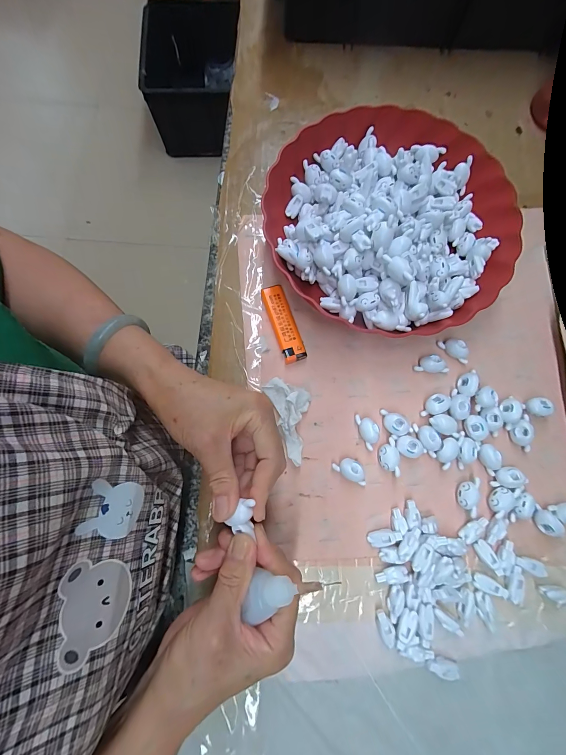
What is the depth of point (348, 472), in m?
0.277
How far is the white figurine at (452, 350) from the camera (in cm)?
31.7
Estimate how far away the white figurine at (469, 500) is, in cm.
28.7
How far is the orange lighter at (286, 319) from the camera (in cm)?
31.7
